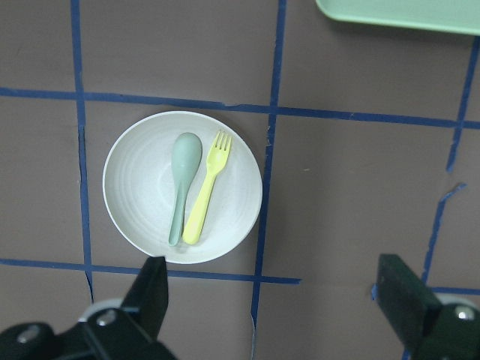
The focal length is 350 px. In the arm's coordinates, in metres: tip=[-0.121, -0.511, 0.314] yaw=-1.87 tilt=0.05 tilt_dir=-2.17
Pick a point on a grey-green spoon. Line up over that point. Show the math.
Grey-green spoon: at (187, 146)
Going straight down, the gripper lands at: (249, 157)
Error right in the picture ≈ -0.076 m
Error up in the picture ≈ 0.017 m
Picture right, in the arm's axes = (cos(yaw), sin(yaw)) = (cos(-1.87), sin(-1.87)) = (-0.295, -0.956)
Picture up, in the arm's axes = (-sin(yaw), cos(yaw)) = (0.956, -0.295)
Move = error right * picture right + error up * picture up = -0.076 * (-0.295, -0.956) + 0.017 * (0.956, -0.295) = (0.039, 0.068) m
Target = tip + move = (-0.121, -0.511) + (0.039, 0.068) = (-0.082, -0.443) m
Length of the move = sqrt(0.039^2 + 0.068^2) = 0.078 m
Lined up already (within 0.02 m)? 0.078 >= 0.02, so no
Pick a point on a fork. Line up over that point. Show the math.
Fork: at (217, 157)
Going straight down, the gripper lands at: (249, 157)
Error right in the picture ≈ -0.039 m
Error up in the picture ≈ 0.002 m
Picture right, in the arm's axes = (cos(yaw), sin(yaw)) = (cos(-1.87), sin(-1.87)) = (-0.295, -0.956)
Picture up, in the arm's axes = (-sin(yaw), cos(yaw)) = (0.956, -0.295)
Move = error right * picture right + error up * picture up = -0.039 * (-0.295, -0.956) + 0.002 * (0.956, -0.295) = (0.013, 0.037) m
Target = tip + move = (-0.121, -0.511) + (0.013, 0.037) = (-0.108, -0.474) m
Length of the move = sqrt(0.013^2 + 0.037^2) = 0.039 m
Lined up already (within 0.02 m)? 0.039 >= 0.02, so no
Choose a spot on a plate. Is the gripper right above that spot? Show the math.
Plate: at (139, 189)
Going straight down, the gripper lands at: (249, 157)
Error right in the picture ≈ -0.145 m
Error up in the picture ≈ -0.039 m
Picture right, in the arm's axes = (cos(yaw), sin(yaw)) = (cos(-1.87), sin(-1.87)) = (-0.295, -0.956)
Picture up, in the arm's axes = (-sin(yaw), cos(yaw)) = (0.956, -0.295)
Move = error right * picture right + error up * picture up = -0.145 * (-0.295, -0.956) + (-0.039) * (0.956, -0.295) = (0.005, 0.150) m
Target = tip + move = (-0.121, -0.511) + (0.005, 0.150) = (-0.116, -0.361) m
Length of the move = sqrt(0.005^2 + 0.150^2) = 0.150 m
Lined up (within 0.02 m)? 0.150 >= 0.02, so no
